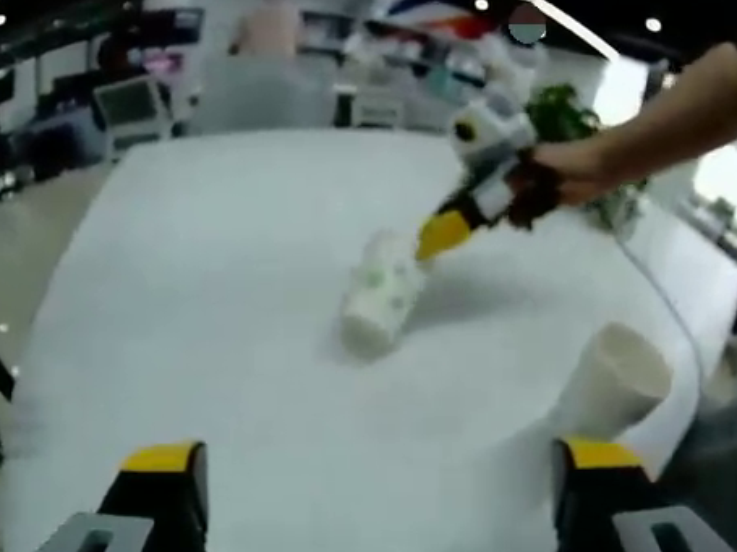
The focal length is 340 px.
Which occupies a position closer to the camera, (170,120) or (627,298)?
(627,298)

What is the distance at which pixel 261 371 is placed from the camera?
275 millimetres

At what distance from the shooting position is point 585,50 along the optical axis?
13.137ft

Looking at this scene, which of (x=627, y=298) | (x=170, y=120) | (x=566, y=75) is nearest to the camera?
(x=627, y=298)

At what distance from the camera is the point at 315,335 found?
1.046ft

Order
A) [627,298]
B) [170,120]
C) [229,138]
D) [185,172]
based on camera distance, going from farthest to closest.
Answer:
[170,120] > [229,138] > [185,172] > [627,298]

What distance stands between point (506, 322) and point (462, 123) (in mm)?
223

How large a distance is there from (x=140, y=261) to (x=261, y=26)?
220.1cm

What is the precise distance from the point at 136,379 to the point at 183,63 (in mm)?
3024

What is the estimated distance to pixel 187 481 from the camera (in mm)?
73

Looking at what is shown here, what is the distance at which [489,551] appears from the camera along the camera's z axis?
0.547ft

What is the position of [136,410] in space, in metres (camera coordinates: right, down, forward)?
(-0.188, 0.105, 0.217)

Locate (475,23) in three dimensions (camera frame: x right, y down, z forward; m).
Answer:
(1.741, -4.197, 4.369)

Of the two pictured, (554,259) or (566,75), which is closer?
(554,259)

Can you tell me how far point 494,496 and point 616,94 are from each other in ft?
19.811

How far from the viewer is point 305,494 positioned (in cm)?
19.4

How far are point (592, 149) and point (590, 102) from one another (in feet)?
19.320

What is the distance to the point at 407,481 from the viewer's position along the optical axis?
0.691 ft

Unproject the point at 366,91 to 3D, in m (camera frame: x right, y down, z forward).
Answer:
(-0.014, -1.592, 2.670)

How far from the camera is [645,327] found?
0.407 metres

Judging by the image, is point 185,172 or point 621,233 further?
point 621,233

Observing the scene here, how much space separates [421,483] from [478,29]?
20.492 ft

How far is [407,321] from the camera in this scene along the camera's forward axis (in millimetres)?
353
